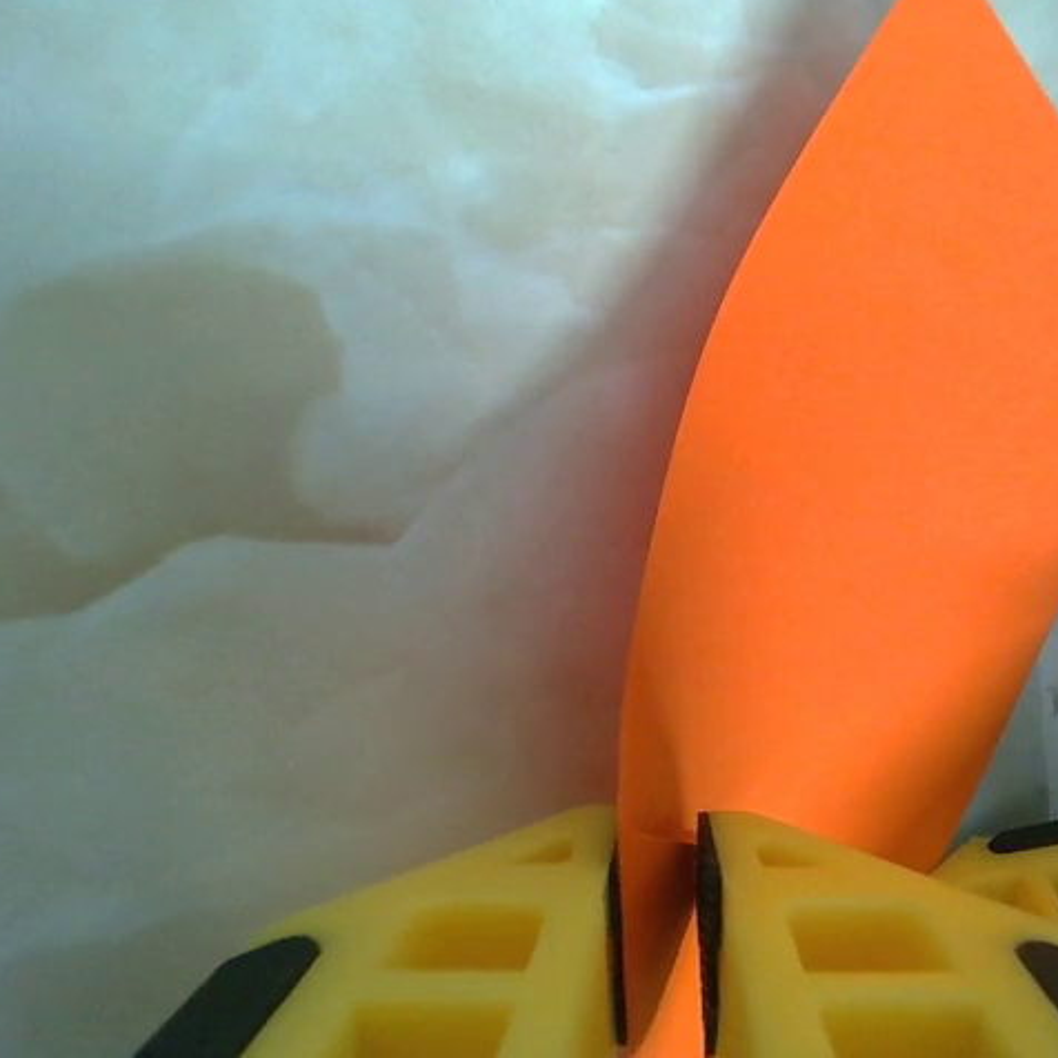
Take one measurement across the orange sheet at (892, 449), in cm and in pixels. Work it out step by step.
True span: about 12.7 cm
Opposite edges: (631, 1014), (1052, 107)
Span in the image = sqrt((1052 - 631)^2 + (1014 - 107)^2) = 1000 px
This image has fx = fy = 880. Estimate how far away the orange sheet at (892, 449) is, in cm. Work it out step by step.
Depth = focal length * true span / span in the image = 880 * 12.7 / 1000 = 11.2 cm
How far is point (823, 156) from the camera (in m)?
0.105
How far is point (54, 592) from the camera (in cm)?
6.9
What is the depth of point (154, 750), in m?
0.075
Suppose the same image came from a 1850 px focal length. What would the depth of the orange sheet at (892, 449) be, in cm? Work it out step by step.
Depth = focal length * true span / span in the image = 1850 * 12.7 / 1000 = 23.5 cm
